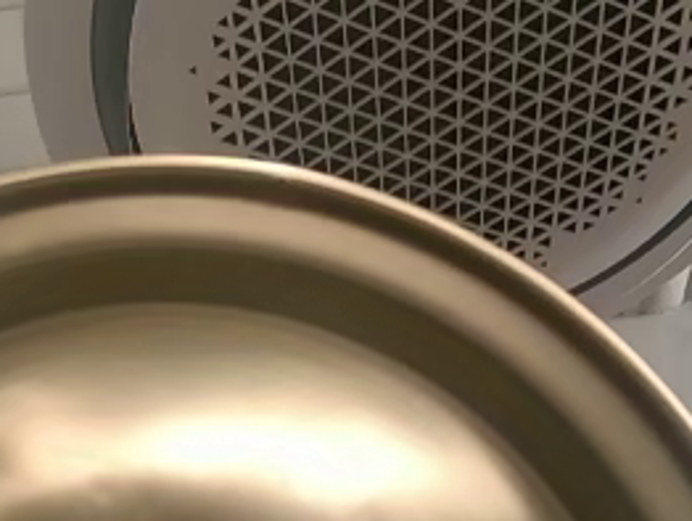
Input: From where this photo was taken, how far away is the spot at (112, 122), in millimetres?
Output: Around 1231 mm
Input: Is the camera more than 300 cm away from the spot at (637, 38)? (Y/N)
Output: N
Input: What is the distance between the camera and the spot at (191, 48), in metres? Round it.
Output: Around 1.18 m
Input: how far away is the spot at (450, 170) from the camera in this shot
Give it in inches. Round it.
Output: Around 52 in
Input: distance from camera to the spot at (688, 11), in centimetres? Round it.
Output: Around 123 cm
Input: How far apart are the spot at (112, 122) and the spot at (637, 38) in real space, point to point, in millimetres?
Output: Around 613 mm
